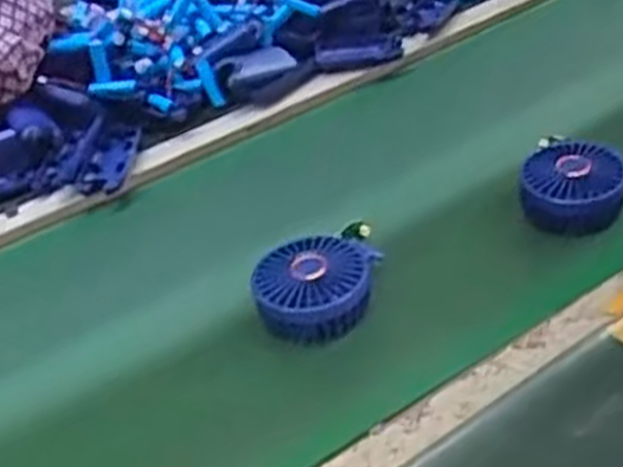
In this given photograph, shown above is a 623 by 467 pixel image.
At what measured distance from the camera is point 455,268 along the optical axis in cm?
82.4

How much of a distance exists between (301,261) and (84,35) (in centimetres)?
40.4

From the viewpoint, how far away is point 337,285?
721 mm

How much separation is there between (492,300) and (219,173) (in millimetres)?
309

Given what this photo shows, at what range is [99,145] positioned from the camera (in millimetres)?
950

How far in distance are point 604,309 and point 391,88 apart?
1.442ft

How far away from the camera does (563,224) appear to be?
77.7cm

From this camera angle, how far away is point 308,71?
1.029m

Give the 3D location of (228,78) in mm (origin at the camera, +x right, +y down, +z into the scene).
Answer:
(-83, -156, 995)

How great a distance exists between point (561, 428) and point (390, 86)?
20.63 inches

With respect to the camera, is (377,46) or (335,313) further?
(377,46)

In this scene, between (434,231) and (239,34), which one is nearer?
(434,231)

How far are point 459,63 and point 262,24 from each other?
22.3 cm

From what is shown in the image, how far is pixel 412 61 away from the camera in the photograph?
1.066 metres

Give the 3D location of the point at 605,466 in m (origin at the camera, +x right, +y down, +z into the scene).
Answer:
(0.187, 0.149, 0.610)

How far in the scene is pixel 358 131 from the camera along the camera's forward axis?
41.10 inches

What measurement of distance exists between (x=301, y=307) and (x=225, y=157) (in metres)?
0.311

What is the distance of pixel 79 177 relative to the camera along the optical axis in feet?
3.050

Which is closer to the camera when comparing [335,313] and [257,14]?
[335,313]

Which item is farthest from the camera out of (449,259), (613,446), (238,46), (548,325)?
(238,46)

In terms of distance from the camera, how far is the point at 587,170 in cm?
79.0

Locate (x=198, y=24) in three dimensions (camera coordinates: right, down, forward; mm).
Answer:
(-117, -217, 1028)

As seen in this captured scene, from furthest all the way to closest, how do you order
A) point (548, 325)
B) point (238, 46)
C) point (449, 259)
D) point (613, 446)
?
point (238, 46) > point (449, 259) > point (548, 325) > point (613, 446)
